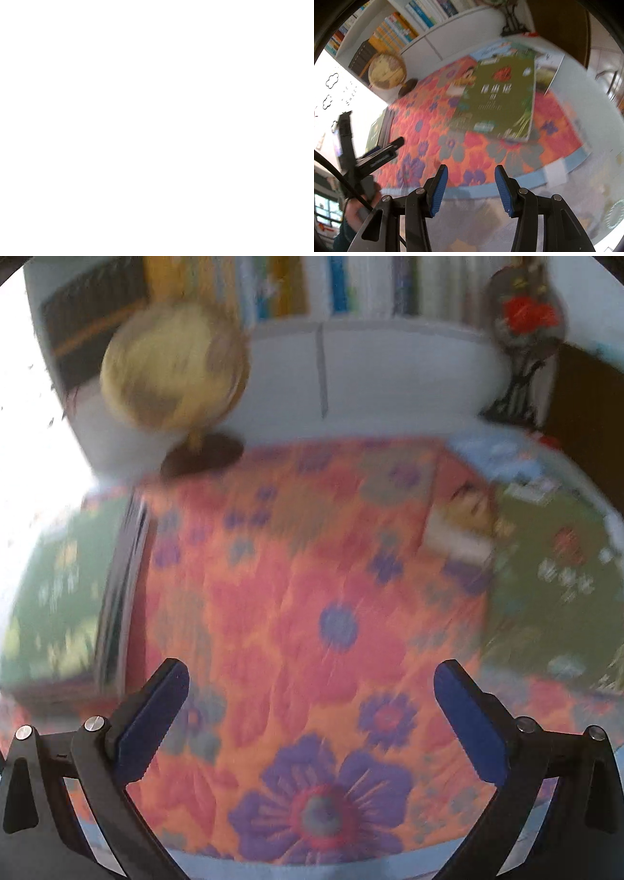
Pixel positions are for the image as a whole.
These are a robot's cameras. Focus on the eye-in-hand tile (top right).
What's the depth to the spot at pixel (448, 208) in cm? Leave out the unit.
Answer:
18.5
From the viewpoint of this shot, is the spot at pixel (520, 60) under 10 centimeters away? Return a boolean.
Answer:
False
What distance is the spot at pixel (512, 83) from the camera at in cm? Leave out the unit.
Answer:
21.5
